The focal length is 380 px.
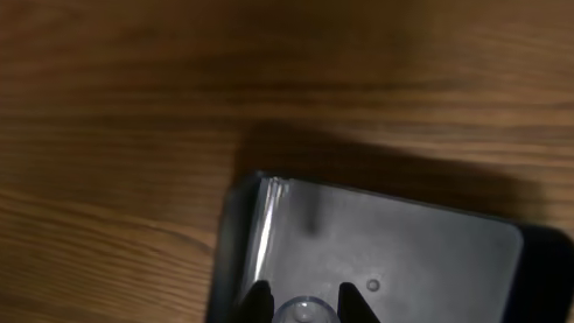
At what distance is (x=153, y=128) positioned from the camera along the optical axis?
0.246 metres

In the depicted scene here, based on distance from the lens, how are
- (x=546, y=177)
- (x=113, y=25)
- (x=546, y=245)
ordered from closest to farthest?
(x=546, y=245) < (x=546, y=177) < (x=113, y=25)

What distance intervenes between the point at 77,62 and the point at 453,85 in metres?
0.237

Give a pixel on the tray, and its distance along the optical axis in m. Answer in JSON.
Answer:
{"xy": [429, 269], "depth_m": 0.234}

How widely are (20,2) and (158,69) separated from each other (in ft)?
0.326

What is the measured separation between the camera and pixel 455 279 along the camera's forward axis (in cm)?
23.2

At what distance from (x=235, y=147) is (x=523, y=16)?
190 millimetres

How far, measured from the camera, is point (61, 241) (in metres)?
0.261

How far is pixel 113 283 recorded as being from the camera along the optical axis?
26.0 cm

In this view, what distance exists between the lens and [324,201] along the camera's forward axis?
237 millimetres

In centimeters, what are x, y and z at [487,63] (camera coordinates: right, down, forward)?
(12.0, -5.9, 22.0)

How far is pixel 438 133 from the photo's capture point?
0.743ft

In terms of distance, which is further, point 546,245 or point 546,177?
point 546,177

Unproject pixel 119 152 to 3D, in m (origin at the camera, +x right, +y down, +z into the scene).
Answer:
(-0.108, -0.006, 0.250)

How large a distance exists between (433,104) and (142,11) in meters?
0.189

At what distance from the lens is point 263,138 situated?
0.239 meters

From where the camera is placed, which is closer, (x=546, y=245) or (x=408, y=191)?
(x=546, y=245)

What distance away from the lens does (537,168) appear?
0.726ft
